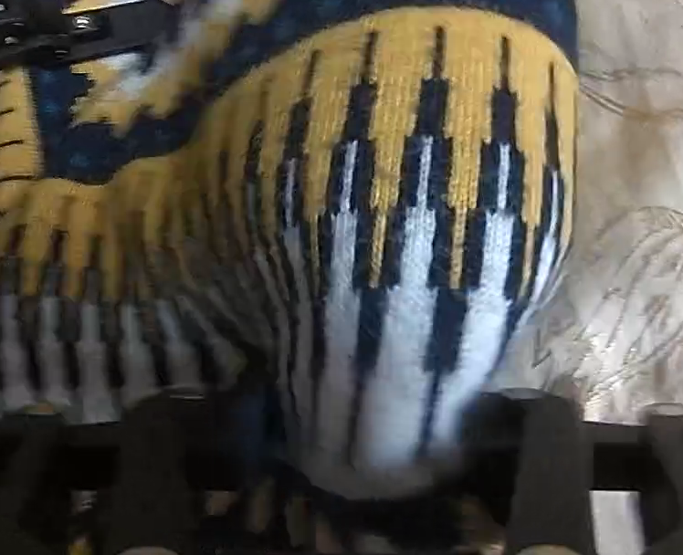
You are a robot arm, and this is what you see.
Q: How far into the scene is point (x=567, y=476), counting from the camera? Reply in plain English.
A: Point (x=567, y=476) is at a depth of 0.073 m.
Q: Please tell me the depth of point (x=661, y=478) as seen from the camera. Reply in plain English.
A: Point (x=661, y=478) has a depth from the camera of 0.075 m.
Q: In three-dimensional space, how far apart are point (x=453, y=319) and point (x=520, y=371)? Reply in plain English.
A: The Euclidean distance from point (x=453, y=319) to point (x=520, y=371) measures 0.035 m.
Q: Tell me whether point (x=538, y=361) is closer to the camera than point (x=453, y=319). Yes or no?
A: No.
